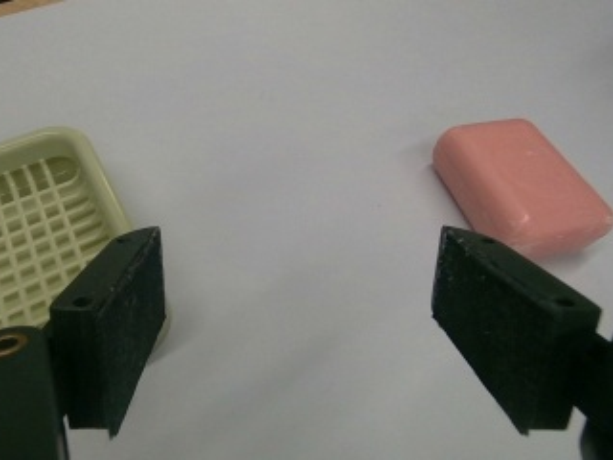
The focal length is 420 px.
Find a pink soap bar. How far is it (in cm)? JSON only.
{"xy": [529, 204], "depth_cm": 18.9}
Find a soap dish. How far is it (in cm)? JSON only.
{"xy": [10, 211], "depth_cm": 19.8}
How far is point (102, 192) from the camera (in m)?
0.185
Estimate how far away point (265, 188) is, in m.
0.229
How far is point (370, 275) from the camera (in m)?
0.198
